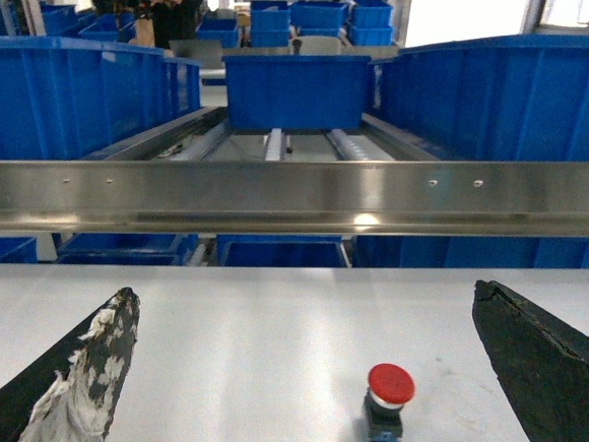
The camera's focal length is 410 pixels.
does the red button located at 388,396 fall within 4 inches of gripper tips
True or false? false
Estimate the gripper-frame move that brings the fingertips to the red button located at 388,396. 3.3 inches right, then 9.0 inches down, then 5.1 inches forward
